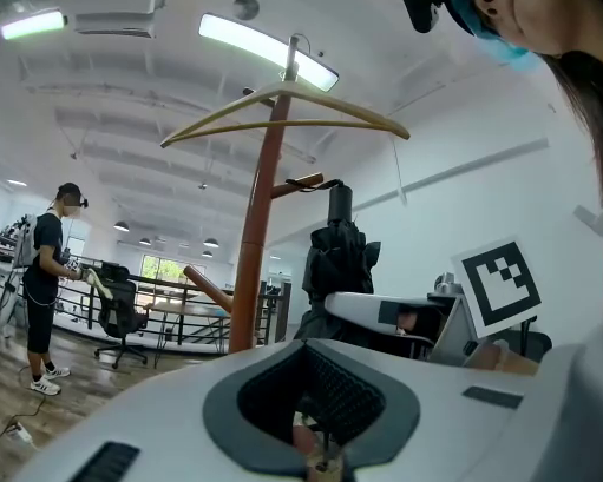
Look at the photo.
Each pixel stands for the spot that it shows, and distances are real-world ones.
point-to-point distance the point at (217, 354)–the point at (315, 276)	303 centimetres
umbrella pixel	(340, 264)
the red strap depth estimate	not found
